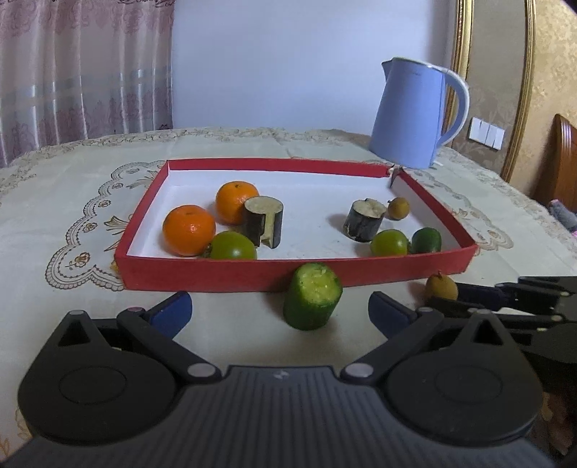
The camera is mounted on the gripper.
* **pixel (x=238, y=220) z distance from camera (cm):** 24.3
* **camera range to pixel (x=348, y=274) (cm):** 18.9
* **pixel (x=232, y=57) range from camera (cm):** 98.7
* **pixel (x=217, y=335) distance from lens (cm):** 15.6
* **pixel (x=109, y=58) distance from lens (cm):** 70.2
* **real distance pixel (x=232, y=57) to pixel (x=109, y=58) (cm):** 52.8
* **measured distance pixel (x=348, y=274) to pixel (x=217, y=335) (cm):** 10.0
